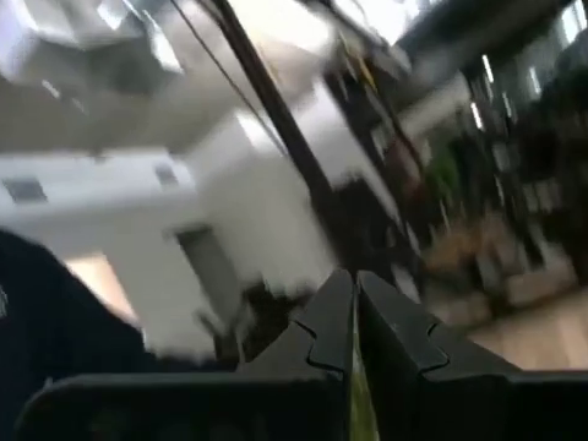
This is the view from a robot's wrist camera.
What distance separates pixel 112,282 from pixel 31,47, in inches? 88.2 inches
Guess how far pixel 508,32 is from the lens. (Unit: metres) 3.137 metres
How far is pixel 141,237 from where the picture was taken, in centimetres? 408.5 centimetres
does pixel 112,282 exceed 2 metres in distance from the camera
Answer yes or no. yes
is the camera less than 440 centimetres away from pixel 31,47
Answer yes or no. yes
